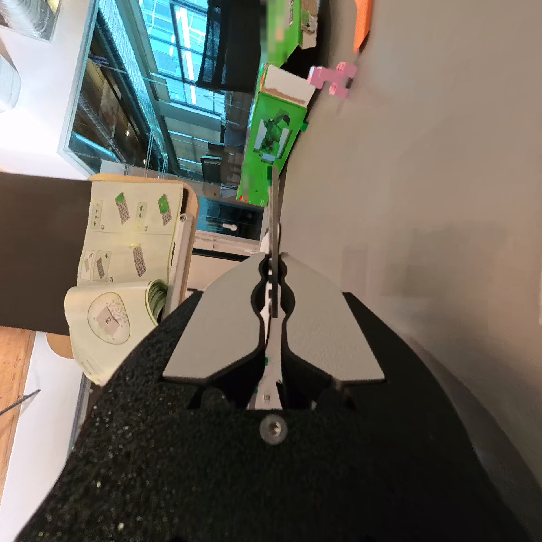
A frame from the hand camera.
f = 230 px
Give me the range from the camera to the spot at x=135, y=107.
Approx. 438.5 cm.

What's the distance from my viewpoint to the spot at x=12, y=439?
Approx. 297.3 cm.

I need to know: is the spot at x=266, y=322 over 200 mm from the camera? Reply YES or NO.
YES.

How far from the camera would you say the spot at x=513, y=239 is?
Approx. 7.7 cm.

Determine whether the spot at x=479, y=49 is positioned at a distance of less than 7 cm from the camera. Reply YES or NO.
NO.

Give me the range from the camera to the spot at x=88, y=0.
Approx. 231.3 cm.

